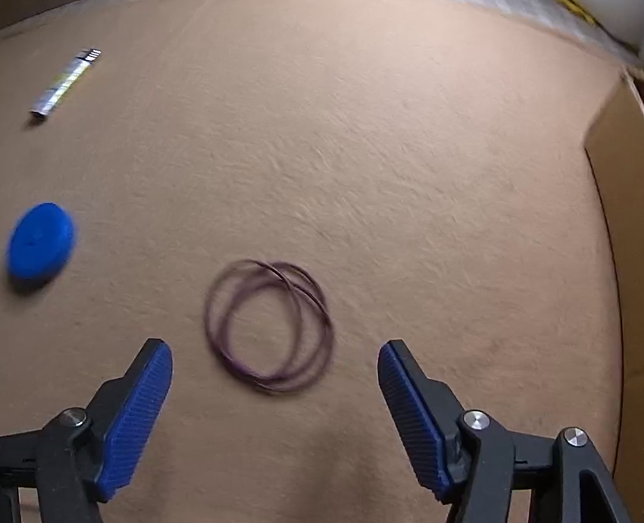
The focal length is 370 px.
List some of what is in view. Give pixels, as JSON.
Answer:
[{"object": "open cardboard box", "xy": [640, 265]}]

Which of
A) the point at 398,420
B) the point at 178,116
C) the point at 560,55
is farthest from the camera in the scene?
the point at 560,55

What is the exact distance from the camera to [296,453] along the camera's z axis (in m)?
0.136

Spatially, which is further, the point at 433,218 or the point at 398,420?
the point at 433,218

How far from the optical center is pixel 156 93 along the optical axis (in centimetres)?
21.7

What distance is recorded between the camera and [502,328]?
0.152m

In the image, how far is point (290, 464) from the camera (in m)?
0.134

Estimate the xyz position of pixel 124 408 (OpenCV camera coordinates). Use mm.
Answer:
(-46, 36, 74)

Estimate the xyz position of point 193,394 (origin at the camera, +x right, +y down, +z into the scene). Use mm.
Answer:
(-55, 59, 146)

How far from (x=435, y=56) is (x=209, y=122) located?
0.529ft

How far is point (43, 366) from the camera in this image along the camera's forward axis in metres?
0.149

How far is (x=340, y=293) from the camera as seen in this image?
16.1cm

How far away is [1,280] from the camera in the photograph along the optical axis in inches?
6.61

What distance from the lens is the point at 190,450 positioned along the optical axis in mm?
136

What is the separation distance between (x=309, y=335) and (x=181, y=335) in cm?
5.8

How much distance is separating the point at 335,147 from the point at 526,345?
0.456ft

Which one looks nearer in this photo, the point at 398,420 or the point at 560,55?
the point at 398,420

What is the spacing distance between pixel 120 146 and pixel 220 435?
0.182m
